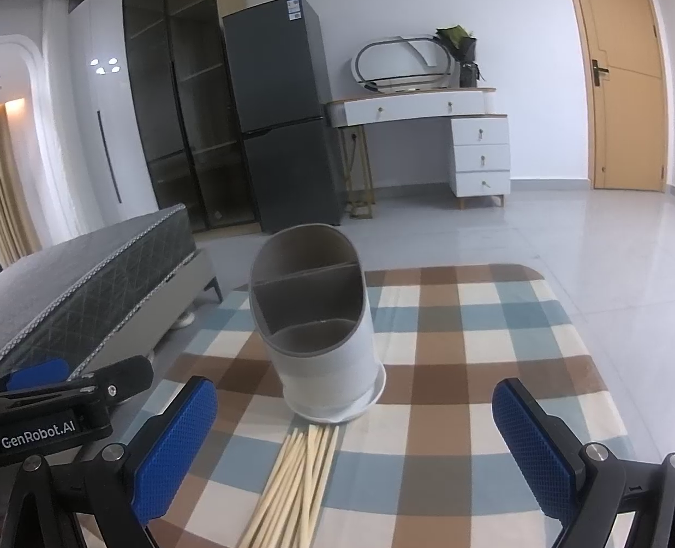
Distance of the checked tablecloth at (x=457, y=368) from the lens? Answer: 0.36 meters.
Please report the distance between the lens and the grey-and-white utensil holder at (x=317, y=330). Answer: 0.30 meters.
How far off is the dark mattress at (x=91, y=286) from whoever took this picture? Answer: 0.72 meters.
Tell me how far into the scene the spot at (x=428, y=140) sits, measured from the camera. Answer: 2.14 meters.
